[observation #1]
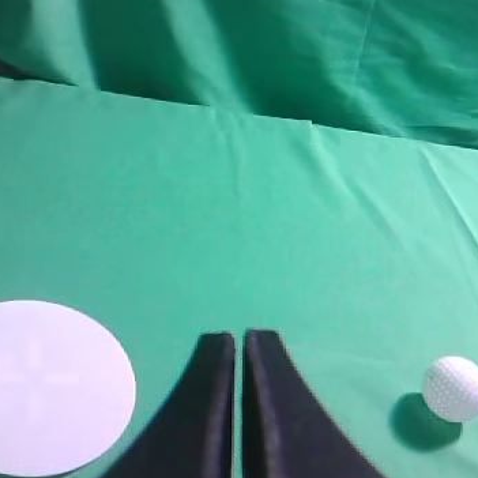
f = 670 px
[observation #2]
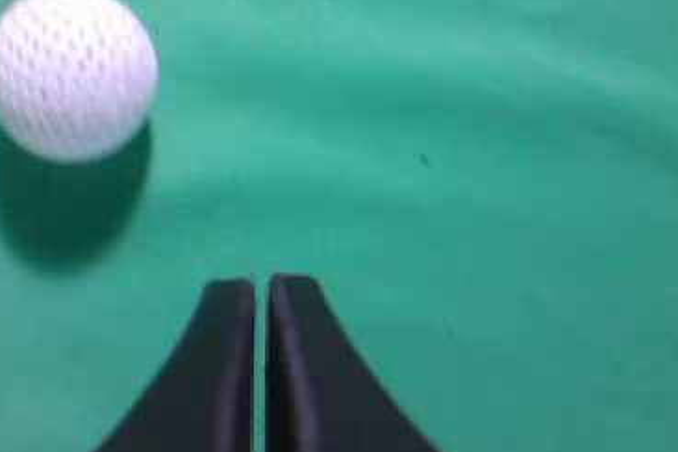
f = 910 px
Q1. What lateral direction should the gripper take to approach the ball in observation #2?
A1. Left

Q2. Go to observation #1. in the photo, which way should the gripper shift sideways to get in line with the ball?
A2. Right

